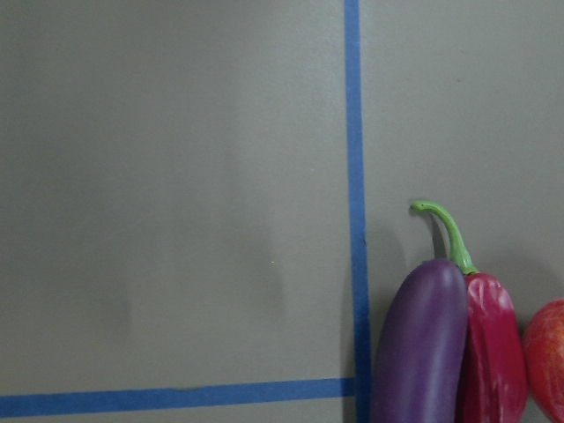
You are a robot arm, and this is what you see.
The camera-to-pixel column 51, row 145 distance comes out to 21.1cm.
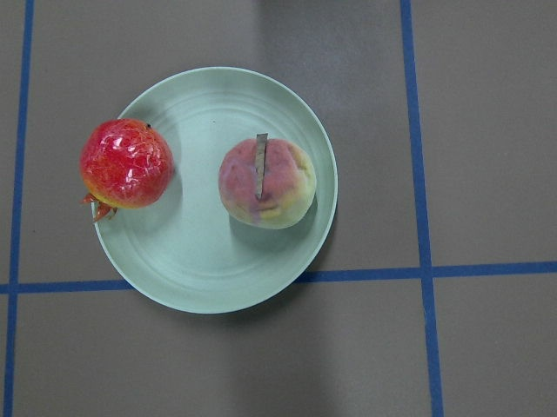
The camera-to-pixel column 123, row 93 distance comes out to 41.8cm.
